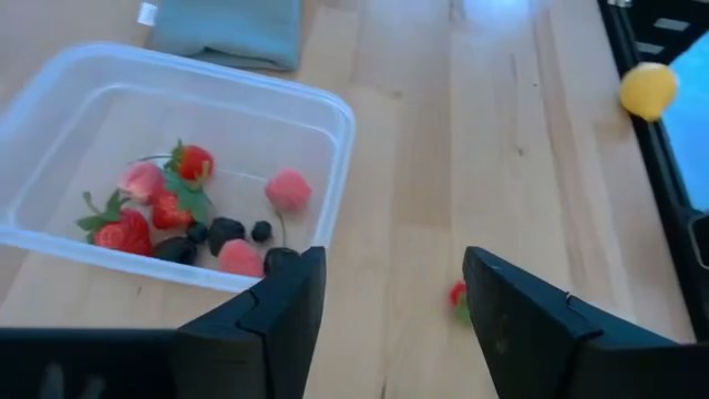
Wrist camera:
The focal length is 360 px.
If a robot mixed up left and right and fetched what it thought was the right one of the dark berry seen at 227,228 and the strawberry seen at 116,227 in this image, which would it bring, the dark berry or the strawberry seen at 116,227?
The strawberry
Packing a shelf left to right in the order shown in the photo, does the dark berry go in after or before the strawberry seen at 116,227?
After
